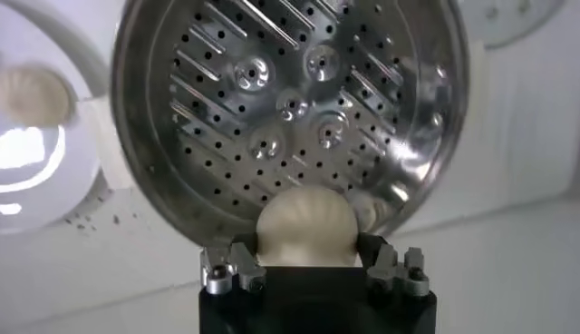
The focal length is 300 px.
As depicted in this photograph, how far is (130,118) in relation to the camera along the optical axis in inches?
9.62

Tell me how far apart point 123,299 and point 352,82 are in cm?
54.0

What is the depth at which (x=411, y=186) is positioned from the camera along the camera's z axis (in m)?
0.29

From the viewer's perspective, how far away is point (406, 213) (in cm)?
28.5

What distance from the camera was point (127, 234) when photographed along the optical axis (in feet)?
1.61

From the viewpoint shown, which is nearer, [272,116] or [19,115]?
[272,116]

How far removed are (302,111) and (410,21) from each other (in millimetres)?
134

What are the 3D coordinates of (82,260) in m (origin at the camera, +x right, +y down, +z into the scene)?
(-0.356, 0.154, 0.495)

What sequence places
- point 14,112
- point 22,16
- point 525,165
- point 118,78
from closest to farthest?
point 118,78, point 22,16, point 14,112, point 525,165

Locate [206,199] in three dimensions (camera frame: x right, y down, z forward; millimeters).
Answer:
(-93, 33, 317)

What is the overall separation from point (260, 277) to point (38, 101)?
43.5 centimetres

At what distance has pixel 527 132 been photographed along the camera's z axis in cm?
52.9

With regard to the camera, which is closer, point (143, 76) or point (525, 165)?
point (143, 76)

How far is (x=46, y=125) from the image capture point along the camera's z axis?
40.8 centimetres

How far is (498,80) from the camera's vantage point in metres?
0.48

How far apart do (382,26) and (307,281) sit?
25.8 centimetres

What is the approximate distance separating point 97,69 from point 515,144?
0.69m

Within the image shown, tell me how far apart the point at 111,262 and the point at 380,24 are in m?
0.55

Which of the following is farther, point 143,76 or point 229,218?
point 229,218

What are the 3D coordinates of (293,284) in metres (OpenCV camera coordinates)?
(0.000, 0.060, 0.152)

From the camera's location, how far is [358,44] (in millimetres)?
299

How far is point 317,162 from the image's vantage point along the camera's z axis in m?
0.34

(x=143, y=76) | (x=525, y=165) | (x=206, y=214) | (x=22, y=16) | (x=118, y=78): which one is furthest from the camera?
(x=525, y=165)
